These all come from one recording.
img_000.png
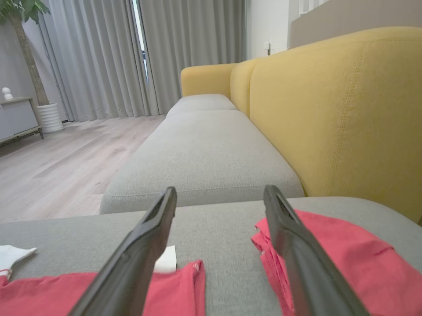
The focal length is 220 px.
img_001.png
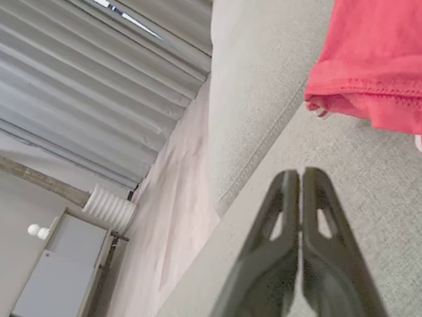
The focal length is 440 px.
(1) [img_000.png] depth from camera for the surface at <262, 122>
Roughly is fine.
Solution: 111 centimeters.
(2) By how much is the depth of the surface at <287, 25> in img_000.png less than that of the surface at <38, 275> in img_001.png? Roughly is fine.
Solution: 112 centimeters.
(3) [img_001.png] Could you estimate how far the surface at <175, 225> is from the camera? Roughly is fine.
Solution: 228 centimeters.
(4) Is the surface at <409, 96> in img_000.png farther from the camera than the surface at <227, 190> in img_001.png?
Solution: No.
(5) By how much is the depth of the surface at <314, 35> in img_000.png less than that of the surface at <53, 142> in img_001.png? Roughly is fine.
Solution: 300 centimeters.
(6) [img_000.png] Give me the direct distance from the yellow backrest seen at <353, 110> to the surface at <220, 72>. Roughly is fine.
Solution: 233 centimeters.
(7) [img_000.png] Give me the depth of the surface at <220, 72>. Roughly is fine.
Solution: 260 centimeters.
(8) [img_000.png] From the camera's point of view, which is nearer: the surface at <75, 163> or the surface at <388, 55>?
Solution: The surface at <388, 55>.
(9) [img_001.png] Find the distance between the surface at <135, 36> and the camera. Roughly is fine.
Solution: 375 centimeters.
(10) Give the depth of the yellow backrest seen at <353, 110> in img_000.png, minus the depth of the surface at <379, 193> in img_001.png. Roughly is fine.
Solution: 23 centimeters.
